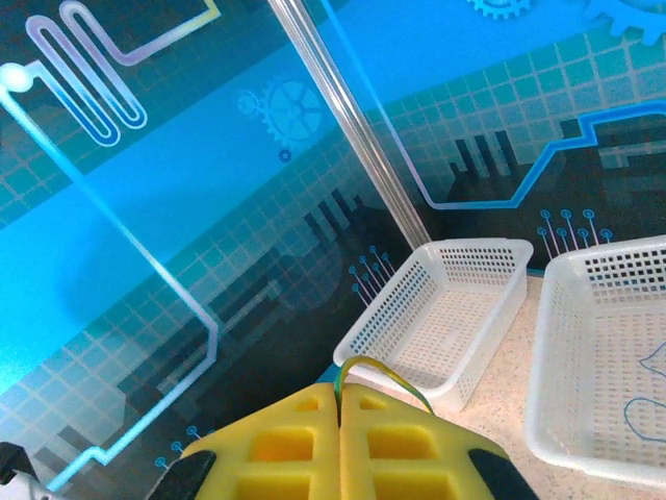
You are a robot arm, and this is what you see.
### Need to know if the surface at (539, 89) is further from the camera than the surface at (233, 371).
nope

### How far does the surface at (261, 228) lie from the point of view of this shot? Give it in cm.
It's 81.5 centimetres away.

### What's the depth to the surface at (346, 180)? Give it in cm.
About 91.3 centimetres from the camera.

### distance from camera to the surface at (625, 158)? Give it in cm.
That's 56.1 centimetres.

### how far away is the surface at (219, 436) from the camera in this shot
Give it in cm.
It's 6.8 centimetres away.

### what depth is the surface at (138, 193) at
Give it in cm.
Around 69.3 centimetres.

